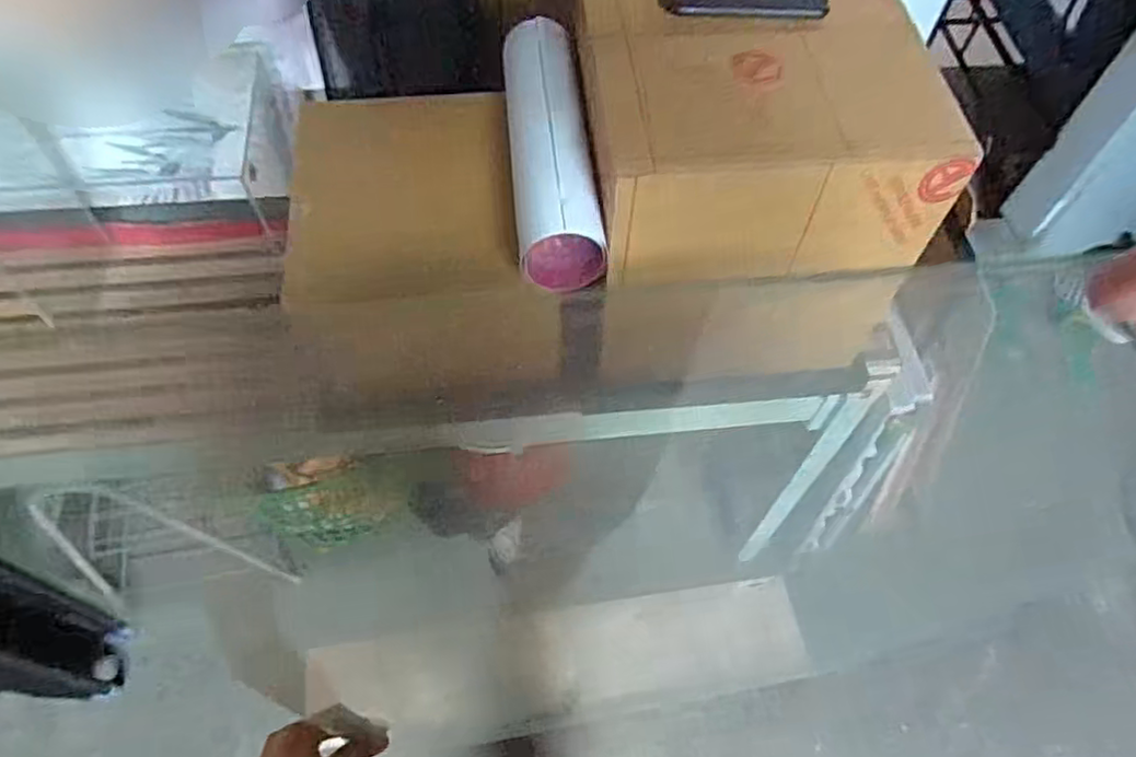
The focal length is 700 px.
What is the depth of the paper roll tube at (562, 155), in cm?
68.6
